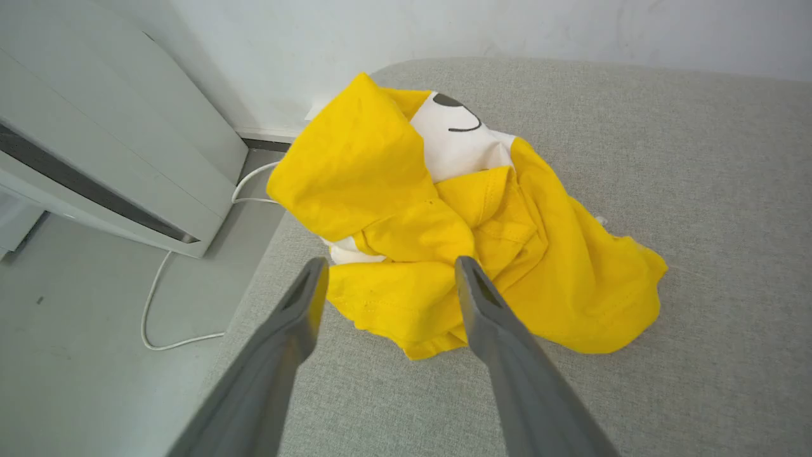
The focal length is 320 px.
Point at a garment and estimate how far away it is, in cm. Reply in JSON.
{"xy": [355, 158], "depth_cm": 17.0}
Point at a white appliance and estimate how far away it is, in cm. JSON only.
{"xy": [96, 146], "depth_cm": 49.8}
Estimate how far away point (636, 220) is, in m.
0.211
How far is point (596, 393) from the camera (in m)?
0.167
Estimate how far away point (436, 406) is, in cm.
18.3
